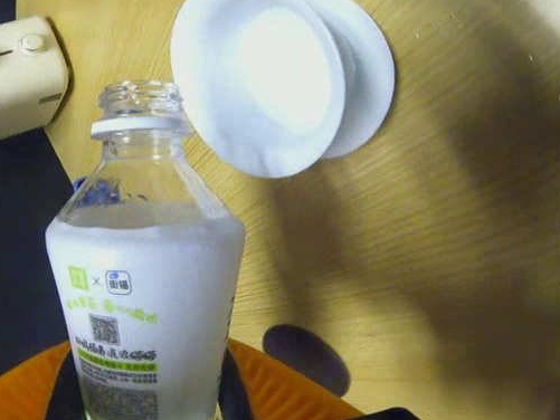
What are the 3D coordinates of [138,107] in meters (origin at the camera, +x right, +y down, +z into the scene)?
(-0.039, -0.033, 0.091)

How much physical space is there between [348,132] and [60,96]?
378mm

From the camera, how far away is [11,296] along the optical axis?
38.6 cm

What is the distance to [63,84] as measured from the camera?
0.338 meters

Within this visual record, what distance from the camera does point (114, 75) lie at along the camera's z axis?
0.930ft

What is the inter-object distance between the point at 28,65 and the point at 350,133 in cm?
35.9

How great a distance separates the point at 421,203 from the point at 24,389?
18.1cm

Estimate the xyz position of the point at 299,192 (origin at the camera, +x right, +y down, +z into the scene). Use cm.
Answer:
(1.2, -1.1, 21.2)

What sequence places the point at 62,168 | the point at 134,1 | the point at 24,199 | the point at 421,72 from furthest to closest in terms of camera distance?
1. the point at 62,168
2. the point at 24,199
3. the point at 134,1
4. the point at 421,72

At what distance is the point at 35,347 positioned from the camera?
0.384 meters

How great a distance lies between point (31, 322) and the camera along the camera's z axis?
1.295 ft

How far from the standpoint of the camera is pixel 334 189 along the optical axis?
195 mm

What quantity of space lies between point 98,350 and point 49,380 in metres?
0.031

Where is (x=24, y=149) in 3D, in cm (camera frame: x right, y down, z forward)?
(-40.5, -11.4, 45.9)

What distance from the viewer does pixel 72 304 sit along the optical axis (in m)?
0.080

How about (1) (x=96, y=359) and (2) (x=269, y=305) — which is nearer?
(1) (x=96, y=359)

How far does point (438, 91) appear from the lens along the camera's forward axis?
13.6cm

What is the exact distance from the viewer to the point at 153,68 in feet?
0.792

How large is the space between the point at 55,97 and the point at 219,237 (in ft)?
1.329

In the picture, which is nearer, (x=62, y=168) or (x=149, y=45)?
(x=149, y=45)

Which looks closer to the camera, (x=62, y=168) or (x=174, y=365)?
(x=174, y=365)

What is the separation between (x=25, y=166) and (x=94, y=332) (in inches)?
20.73

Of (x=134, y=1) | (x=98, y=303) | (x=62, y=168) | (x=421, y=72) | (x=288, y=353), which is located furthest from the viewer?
(x=62, y=168)
